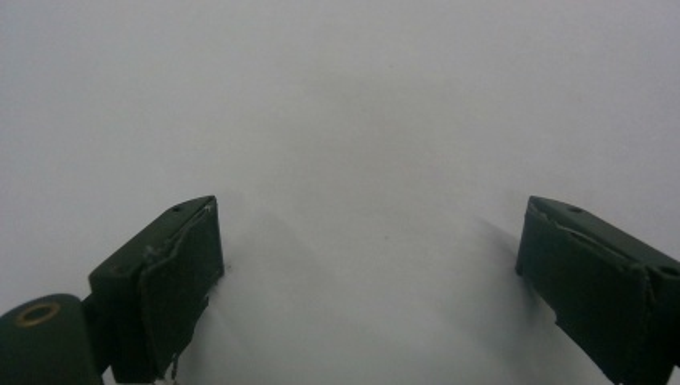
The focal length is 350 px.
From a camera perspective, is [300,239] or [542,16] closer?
[300,239]

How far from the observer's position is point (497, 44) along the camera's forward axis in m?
0.145

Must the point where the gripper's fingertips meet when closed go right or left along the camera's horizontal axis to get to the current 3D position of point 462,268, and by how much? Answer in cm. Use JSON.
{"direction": "right", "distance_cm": 2.9}

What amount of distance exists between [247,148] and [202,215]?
0.045 m

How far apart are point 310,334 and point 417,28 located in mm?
128

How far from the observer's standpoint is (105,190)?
11.5 centimetres

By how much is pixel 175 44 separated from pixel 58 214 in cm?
7.8

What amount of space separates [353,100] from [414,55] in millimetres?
34

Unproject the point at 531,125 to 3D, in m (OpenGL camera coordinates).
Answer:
(0.070, 0.024, -0.127)

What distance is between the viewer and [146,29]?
0.477 ft

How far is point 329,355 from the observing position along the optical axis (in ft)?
0.314

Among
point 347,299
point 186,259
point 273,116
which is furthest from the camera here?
point 273,116

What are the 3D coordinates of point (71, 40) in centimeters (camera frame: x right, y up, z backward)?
(-11.1, 6.3, -14.3)

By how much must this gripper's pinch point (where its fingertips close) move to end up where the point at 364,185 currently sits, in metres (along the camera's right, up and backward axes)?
(0.000, 0.009, -0.004)

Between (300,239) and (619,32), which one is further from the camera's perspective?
(619,32)

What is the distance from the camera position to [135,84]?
0.438 feet

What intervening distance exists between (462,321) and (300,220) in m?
0.056

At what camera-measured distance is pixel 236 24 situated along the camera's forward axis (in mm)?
145

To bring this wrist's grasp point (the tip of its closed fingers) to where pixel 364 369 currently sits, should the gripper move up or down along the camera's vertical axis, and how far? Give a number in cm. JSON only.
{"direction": "down", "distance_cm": 4.2}

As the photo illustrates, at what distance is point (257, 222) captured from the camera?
111mm

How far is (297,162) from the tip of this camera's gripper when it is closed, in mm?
29

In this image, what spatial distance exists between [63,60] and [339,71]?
11.1 centimetres

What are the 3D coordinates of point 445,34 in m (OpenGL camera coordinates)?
(0.045, 0.067, -0.147)

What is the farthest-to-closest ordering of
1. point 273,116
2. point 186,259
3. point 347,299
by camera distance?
point 273,116
point 347,299
point 186,259

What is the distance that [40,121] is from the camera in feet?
0.416

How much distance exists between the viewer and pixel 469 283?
4.09 inches
